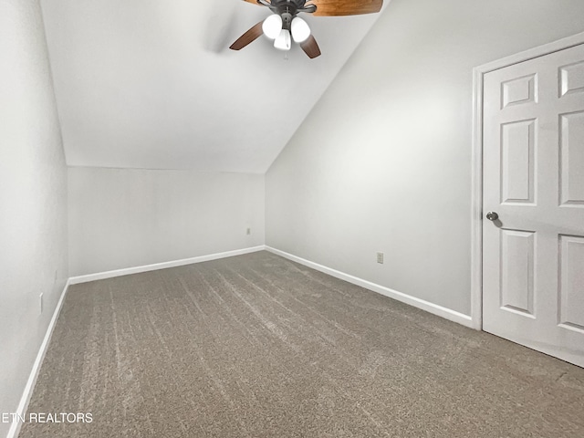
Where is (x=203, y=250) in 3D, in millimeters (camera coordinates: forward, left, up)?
(4328, 1396, -499)

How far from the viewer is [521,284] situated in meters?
1.91

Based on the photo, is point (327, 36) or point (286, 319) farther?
point (327, 36)

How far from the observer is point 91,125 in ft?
9.50

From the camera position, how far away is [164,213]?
12.9 ft

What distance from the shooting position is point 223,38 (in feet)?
8.23

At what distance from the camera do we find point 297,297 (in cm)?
282

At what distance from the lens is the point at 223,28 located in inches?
95.2

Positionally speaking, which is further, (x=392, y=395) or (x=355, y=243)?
(x=355, y=243)

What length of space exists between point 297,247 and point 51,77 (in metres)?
3.26

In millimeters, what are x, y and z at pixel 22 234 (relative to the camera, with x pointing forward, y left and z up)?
(1397, 1380, -82)

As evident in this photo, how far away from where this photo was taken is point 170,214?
13.1 ft

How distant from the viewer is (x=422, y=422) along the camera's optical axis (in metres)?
1.28

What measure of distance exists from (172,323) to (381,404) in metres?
1.70

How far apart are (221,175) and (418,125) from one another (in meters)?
3.05

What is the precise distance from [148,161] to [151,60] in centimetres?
149

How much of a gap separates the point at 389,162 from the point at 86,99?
3.01 meters

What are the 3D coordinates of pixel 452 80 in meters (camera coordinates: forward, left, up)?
(2.21, -1.30, 1.12)

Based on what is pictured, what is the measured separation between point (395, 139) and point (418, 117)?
0.28 metres

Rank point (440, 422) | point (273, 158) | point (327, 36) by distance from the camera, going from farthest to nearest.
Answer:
1. point (273, 158)
2. point (327, 36)
3. point (440, 422)

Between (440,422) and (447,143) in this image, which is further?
(447,143)

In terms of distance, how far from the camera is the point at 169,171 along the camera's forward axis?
13.0 ft

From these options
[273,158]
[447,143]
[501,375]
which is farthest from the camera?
[273,158]
